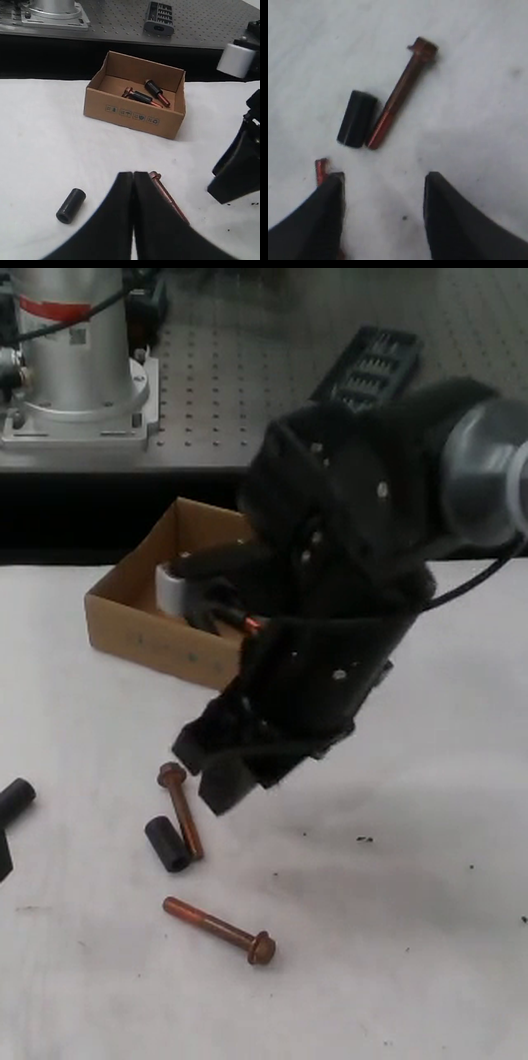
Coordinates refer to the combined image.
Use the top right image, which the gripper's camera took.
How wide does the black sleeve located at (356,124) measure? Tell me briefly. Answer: I'd say 19 millimeters.
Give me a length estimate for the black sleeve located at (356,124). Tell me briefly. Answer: My estimate is 36 millimeters.
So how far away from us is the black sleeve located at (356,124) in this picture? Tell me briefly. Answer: Roughly 167 millimeters from the viewpoint.
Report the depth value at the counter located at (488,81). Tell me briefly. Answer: Depth: 159 millimeters.
